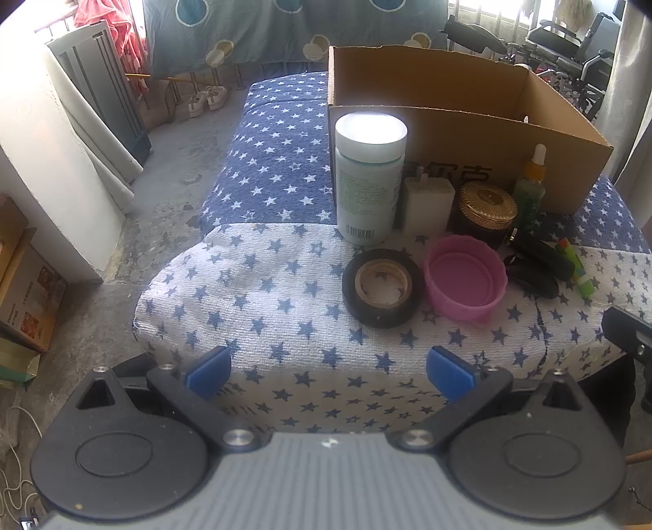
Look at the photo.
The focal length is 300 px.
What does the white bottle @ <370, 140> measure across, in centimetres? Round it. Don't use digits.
Five centimetres.
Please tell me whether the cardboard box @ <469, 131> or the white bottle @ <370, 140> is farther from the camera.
The cardboard box.
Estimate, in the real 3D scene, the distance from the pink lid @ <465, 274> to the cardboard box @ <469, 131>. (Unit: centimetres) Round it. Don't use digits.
Fourteen centimetres.
